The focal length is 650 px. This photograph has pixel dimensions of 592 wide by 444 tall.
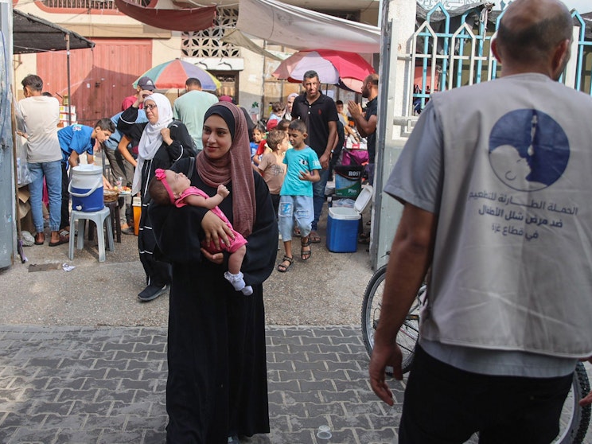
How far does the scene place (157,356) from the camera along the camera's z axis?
4.64 metres

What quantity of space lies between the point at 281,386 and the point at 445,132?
109 inches

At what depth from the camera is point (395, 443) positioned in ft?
11.9

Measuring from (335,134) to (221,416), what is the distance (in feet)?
17.4

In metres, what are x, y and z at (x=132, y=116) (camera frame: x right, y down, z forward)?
(-1.94, -1.25, 7.66)

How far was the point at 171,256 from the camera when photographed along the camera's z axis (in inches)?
119

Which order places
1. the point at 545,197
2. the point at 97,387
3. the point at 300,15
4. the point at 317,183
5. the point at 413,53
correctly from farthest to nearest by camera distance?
1. the point at 300,15
2. the point at 317,183
3. the point at 413,53
4. the point at 97,387
5. the point at 545,197

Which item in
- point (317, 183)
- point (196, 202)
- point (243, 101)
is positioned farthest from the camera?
point (243, 101)

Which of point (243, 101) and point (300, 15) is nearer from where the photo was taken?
point (300, 15)

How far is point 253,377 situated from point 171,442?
0.54m

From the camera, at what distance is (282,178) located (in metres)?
7.06

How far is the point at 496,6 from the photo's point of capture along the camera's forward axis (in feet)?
28.8

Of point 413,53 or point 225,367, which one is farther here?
point 413,53

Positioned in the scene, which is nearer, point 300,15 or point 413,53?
point 413,53

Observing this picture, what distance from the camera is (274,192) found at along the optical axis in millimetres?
7095

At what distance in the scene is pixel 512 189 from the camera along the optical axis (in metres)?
1.86

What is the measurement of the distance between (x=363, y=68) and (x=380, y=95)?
724 centimetres

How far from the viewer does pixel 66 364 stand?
175 inches

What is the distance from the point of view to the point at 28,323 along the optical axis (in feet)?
17.3

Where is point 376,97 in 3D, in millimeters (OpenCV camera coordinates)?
(982, -1519, 8006)

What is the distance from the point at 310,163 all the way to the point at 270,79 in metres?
12.5

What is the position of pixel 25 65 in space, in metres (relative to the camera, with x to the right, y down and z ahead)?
(-7.79, -4.51, 18.44)

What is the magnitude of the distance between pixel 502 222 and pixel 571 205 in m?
0.20
